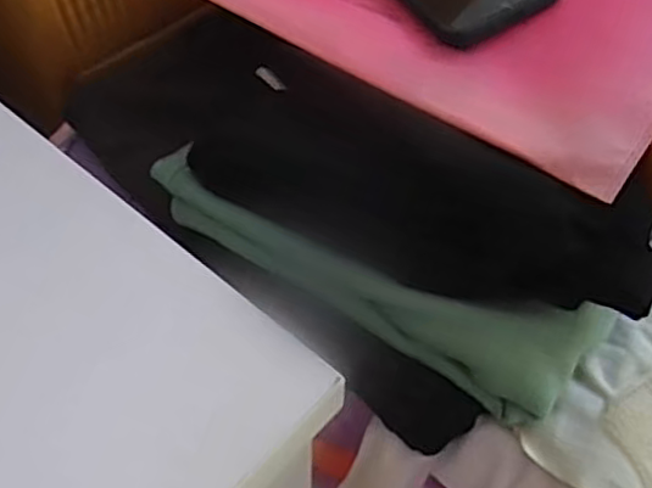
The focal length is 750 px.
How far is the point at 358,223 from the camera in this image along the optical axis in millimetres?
412

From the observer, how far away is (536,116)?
1.227 feet

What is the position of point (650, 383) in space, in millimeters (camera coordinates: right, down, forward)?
(180, 78, 421)

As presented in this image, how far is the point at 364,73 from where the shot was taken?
1.293 feet

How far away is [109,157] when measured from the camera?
19.79 inches

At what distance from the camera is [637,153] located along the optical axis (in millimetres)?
353

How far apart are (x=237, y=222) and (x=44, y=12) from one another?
0.22 meters

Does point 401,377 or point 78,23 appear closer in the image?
point 401,377

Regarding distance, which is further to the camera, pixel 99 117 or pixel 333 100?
pixel 99 117

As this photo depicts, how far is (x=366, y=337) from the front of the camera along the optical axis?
1.390 feet

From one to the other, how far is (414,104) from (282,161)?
83 mm

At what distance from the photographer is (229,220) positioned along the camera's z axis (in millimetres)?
435

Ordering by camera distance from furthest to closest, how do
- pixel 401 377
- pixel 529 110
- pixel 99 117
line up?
1. pixel 99 117
2. pixel 401 377
3. pixel 529 110

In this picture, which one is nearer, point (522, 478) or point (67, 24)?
point (522, 478)

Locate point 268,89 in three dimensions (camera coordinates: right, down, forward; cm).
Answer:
(-3.4, -9.1, 44.2)

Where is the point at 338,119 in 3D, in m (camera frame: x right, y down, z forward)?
(0.007, -0.067, 0.405)

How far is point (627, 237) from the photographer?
36.8 centimetres

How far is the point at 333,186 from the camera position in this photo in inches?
16.21

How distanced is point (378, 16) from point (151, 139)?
16.3 cm

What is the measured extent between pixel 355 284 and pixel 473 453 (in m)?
0.11

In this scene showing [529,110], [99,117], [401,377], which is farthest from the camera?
[99,117]

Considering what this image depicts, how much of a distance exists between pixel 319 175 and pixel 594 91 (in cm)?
14.9
